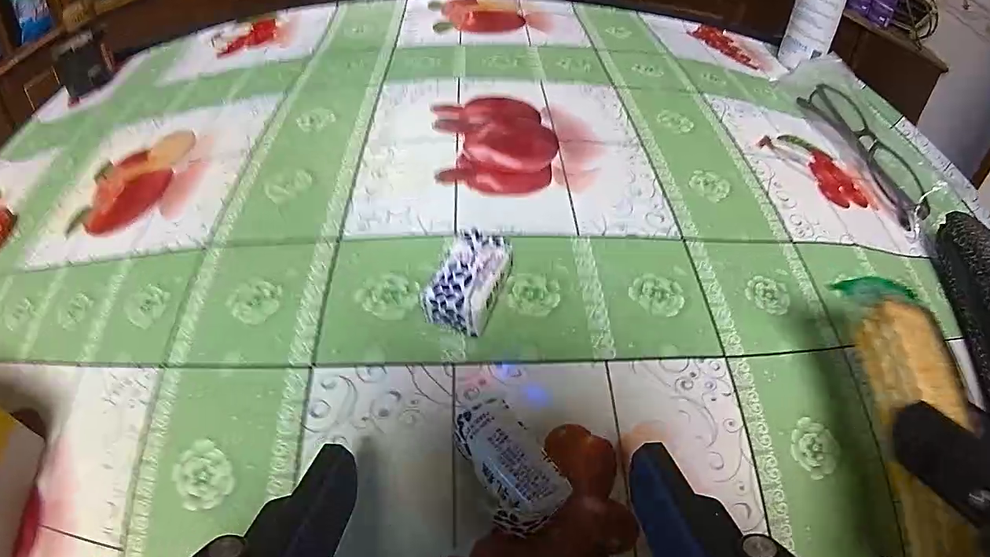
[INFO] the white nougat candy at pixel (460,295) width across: 20 millimetres
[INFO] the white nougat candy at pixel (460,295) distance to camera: 148 millimetres
